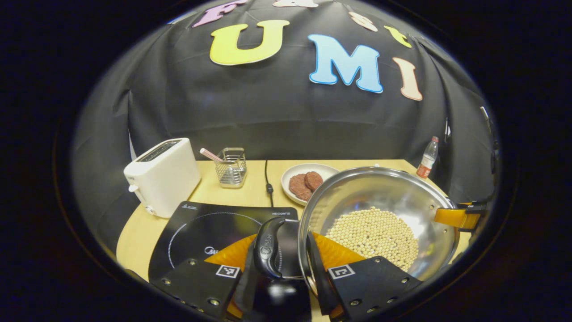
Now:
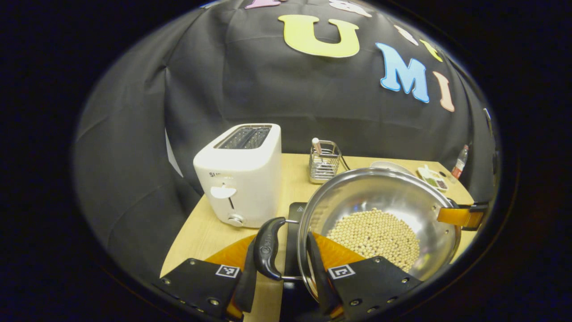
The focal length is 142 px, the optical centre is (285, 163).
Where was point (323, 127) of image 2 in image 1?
[248, 133]
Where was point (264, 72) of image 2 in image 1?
[193, 89]
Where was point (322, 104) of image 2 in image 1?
[243, 112]
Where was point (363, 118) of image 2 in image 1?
[290, 119]
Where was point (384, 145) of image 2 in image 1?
[323, 145]
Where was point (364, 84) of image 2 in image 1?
[291, 83]
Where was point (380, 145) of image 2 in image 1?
[317, 146]
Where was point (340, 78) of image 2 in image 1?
[260, 83]
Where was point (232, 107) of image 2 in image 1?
[174, 122]
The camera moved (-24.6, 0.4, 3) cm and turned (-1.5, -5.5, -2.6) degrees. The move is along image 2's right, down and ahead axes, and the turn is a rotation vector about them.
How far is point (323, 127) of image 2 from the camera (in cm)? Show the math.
Same point in image 1: (248, 133)
Lens distortion: too large to triangulate
Depth ~ 54.0 cm
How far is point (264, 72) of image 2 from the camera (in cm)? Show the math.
Same point in image 1: (193, 89)
Lens distortion: too large to triangulate
Depth ~ 41.6 cm
